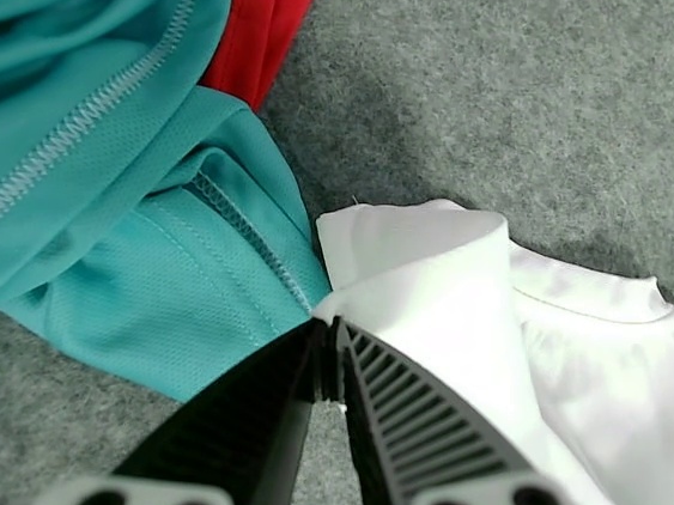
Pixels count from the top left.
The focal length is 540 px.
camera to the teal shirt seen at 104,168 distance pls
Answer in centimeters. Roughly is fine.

approximately 13 centimeters

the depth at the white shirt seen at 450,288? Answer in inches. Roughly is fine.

approximately 6 inches

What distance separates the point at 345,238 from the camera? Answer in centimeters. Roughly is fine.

approximately 17 centimeters

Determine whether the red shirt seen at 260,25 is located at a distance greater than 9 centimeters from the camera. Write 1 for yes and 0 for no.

1

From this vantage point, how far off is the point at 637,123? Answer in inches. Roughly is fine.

approximately 9 inches

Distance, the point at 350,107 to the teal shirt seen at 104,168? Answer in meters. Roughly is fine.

approximately 0.09 meters

